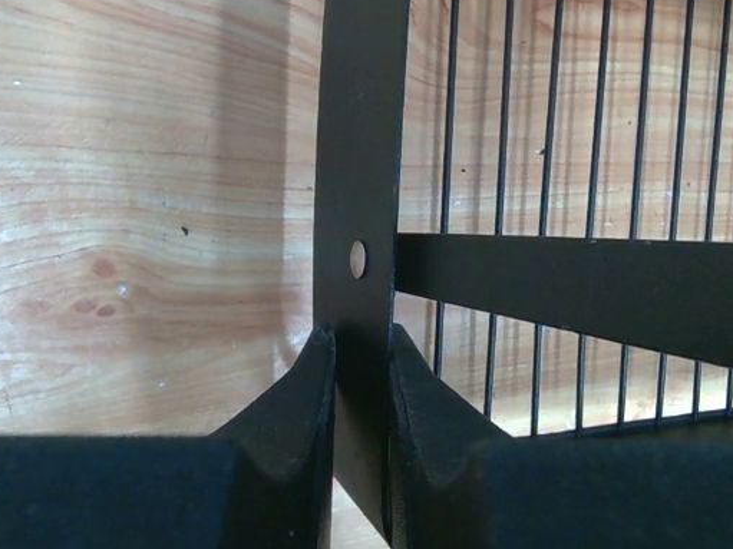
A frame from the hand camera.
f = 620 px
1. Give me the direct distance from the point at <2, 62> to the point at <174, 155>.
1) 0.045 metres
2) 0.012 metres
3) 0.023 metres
1
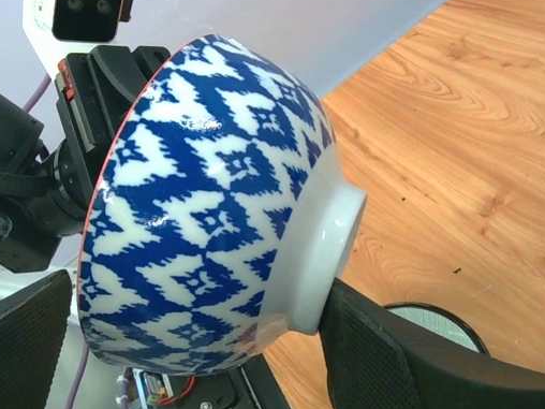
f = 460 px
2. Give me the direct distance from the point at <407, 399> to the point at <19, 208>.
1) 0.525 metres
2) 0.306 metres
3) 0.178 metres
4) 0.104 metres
2
